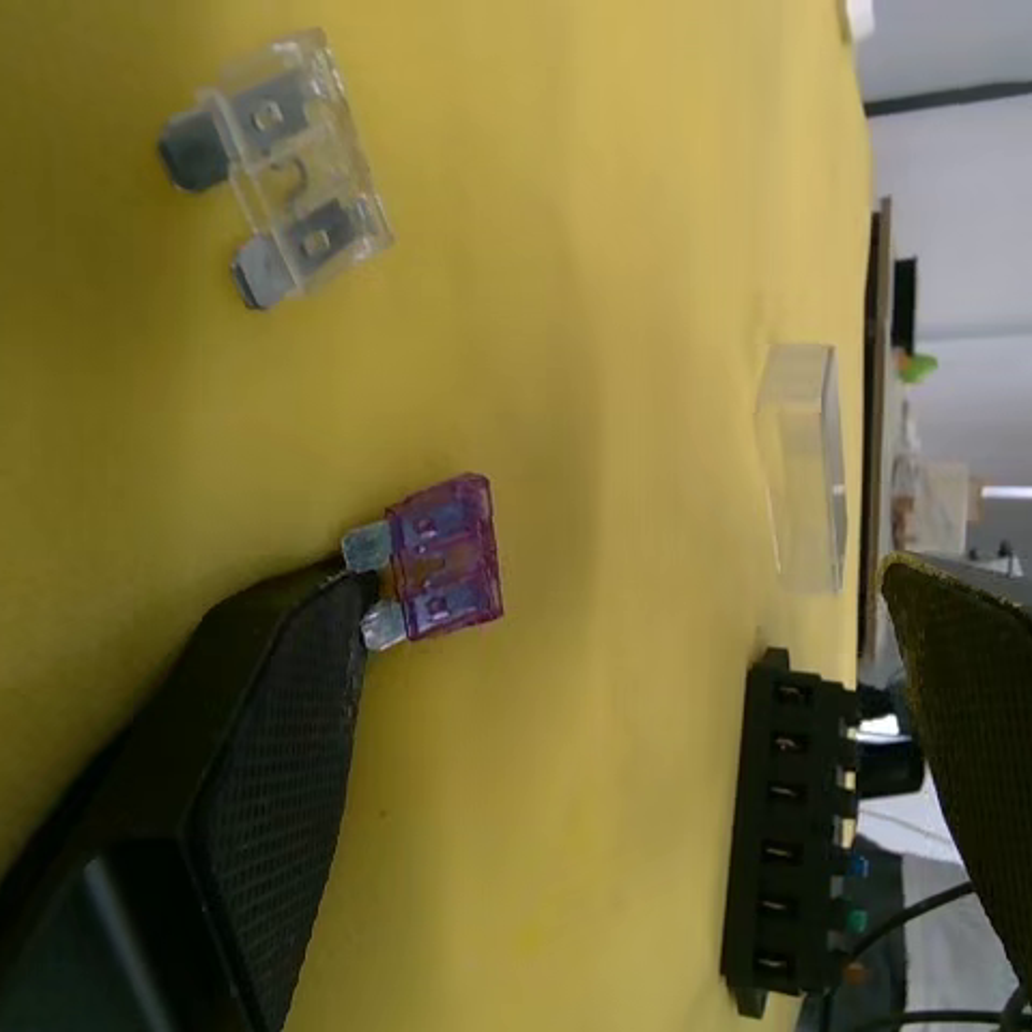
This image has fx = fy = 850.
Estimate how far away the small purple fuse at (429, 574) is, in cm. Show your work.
Actual size ≈ 1.5 cm
Edge pixels: (410, 496), (444, 632)
Size in the image = √((444 − 410)² + (632 − 496)²) = 140 px
Distance from the camera = focal length × actual size / size in the image = 850 × 1.5 / 140 = 9.1 cm
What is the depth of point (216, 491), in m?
0.07
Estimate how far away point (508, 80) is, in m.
0.12
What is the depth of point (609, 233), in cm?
14.9
